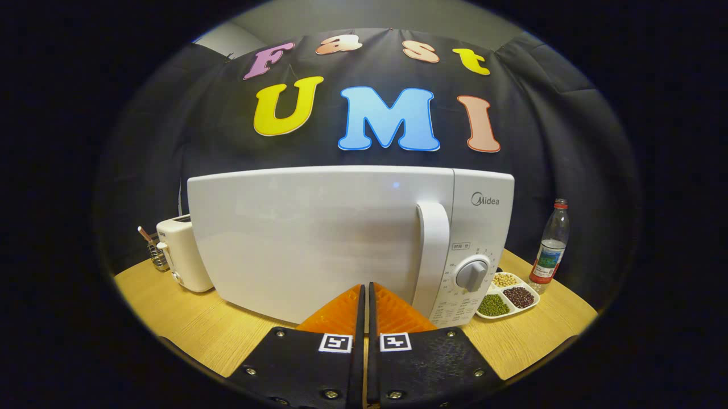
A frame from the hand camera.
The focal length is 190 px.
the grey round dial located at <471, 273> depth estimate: 15.4 cm
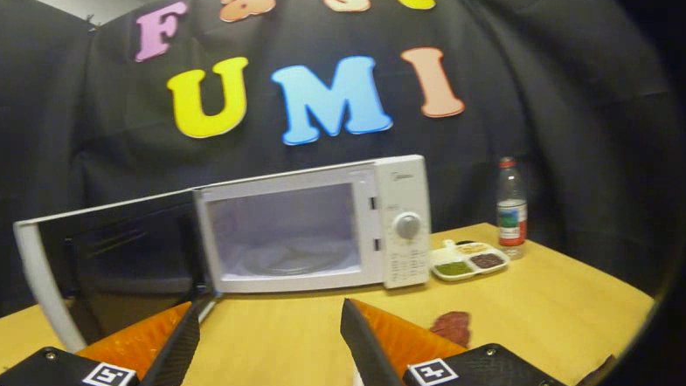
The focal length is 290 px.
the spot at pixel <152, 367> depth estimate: 6.2 cm
